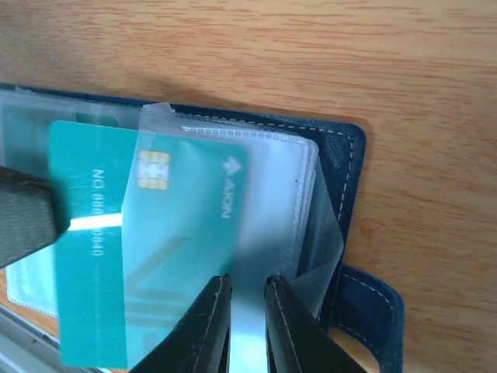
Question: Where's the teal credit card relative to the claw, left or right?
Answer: left

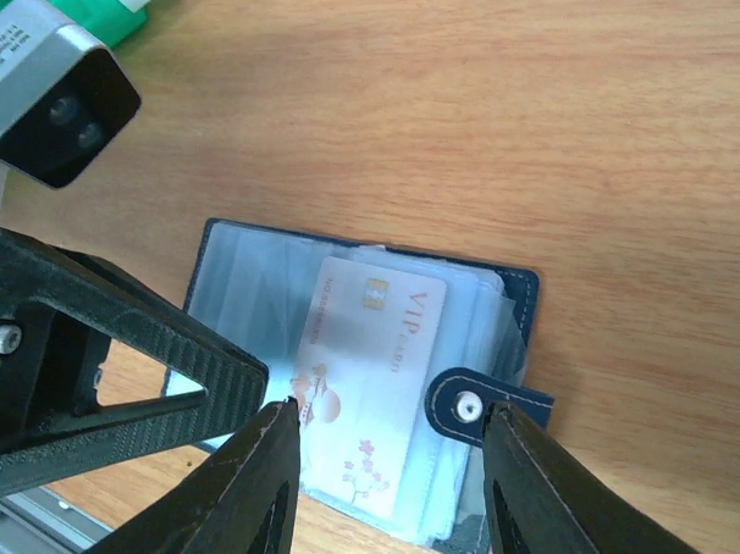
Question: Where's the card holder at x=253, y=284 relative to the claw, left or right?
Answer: left

